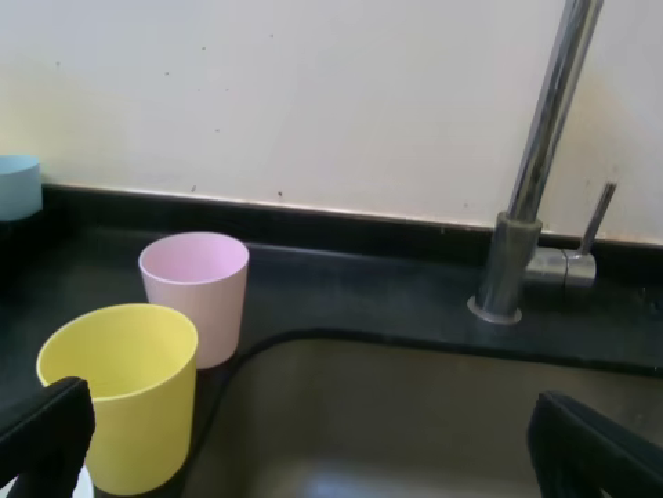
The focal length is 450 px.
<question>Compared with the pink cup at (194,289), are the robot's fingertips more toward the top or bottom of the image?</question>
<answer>Bottom.</answer>
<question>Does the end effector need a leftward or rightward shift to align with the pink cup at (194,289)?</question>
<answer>Left.</answer>
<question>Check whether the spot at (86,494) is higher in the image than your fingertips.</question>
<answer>No.</answer>
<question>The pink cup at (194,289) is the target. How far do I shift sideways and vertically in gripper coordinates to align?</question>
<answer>82mm left / 85mm down.</answer>
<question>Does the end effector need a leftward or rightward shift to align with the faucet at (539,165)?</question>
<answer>Right.</answer>
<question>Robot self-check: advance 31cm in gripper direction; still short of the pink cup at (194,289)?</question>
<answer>No.</answer>
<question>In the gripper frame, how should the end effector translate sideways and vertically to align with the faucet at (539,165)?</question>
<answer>171mm right / 33mm down.</answer>
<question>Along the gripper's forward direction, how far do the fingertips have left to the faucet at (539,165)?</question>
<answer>About 275mm.</answer>
